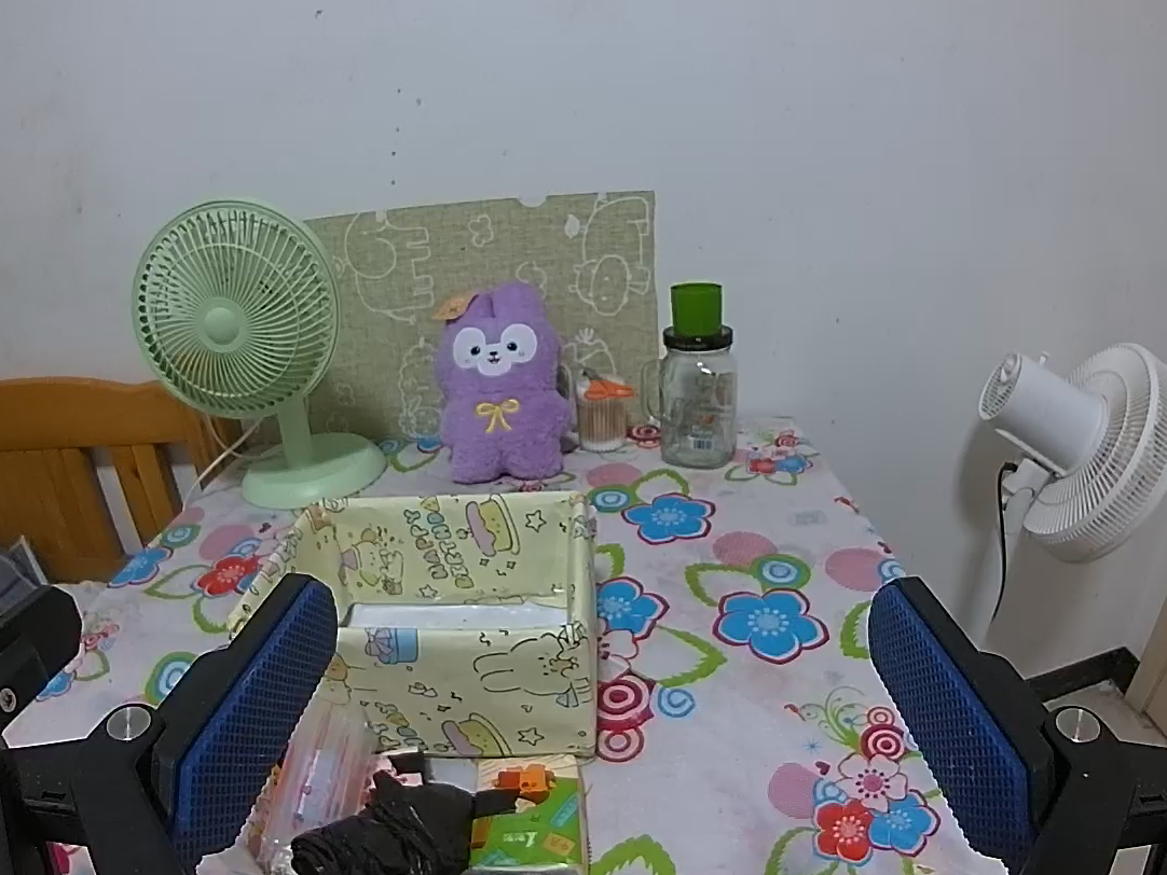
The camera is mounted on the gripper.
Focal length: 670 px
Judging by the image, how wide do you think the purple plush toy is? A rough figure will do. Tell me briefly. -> About 5 inches across.
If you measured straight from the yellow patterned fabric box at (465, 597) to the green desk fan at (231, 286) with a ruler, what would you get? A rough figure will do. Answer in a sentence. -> It comes to 14 inches.
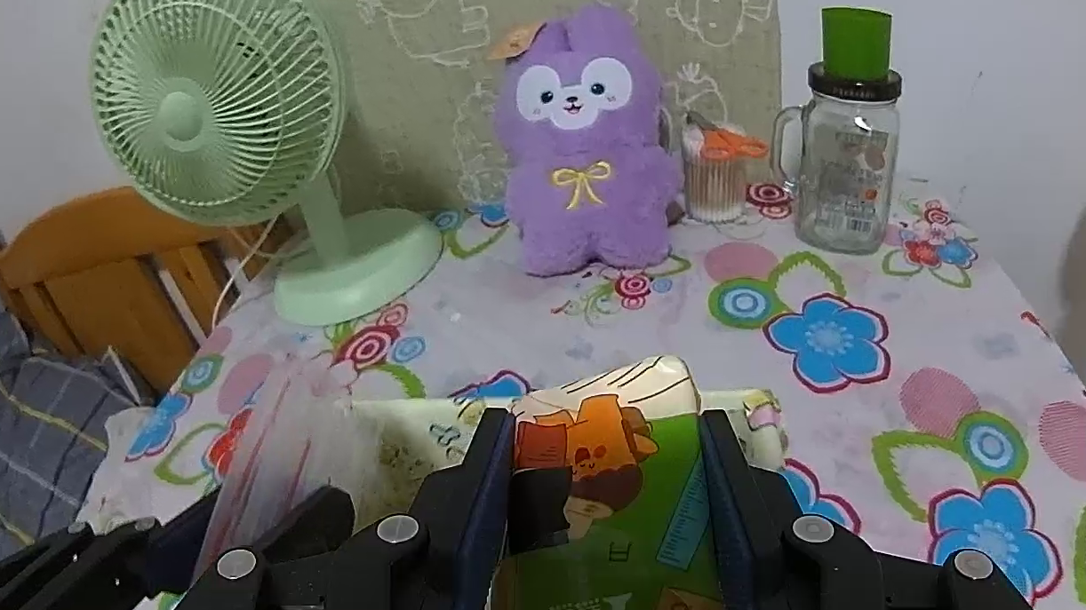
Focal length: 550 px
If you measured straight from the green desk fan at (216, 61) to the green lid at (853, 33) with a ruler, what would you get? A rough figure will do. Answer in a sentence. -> It comes to 16 inches.
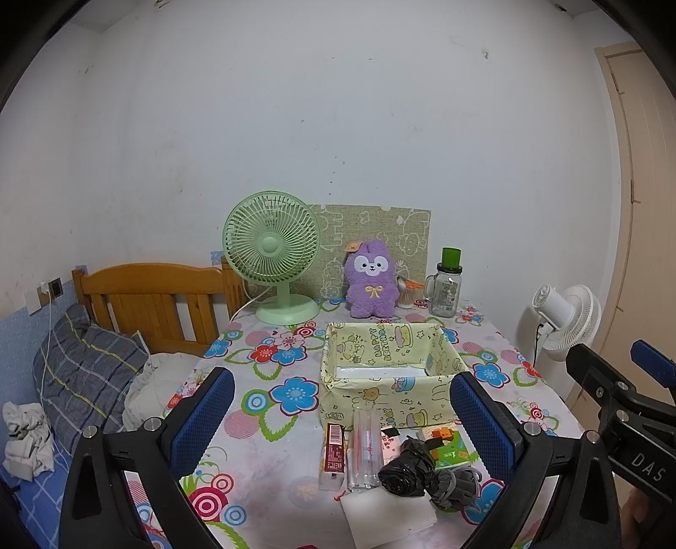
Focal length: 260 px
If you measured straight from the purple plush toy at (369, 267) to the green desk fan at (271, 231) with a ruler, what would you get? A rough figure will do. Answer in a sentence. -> It comes to 11 inches.
